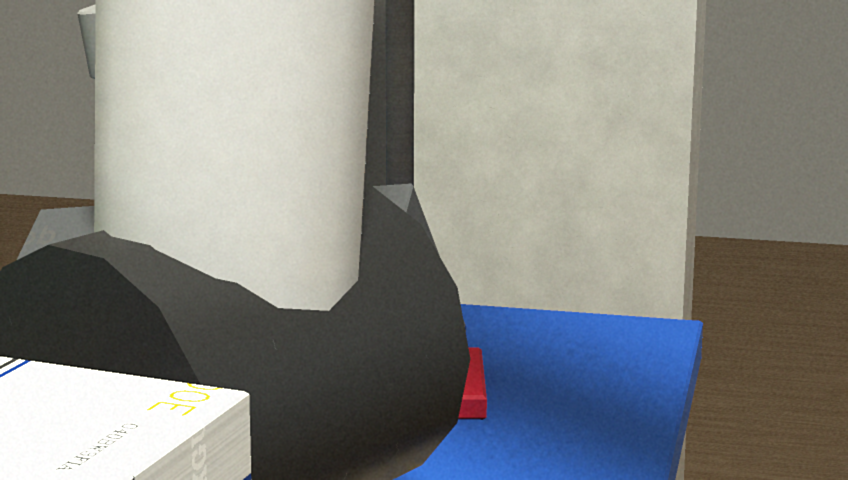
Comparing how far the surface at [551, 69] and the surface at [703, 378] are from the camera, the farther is the surface at [703, 378].
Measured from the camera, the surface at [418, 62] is 1.94m away.
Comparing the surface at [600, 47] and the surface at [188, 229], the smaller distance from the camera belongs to the surface at [188, 229].
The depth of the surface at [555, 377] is 1.04m.
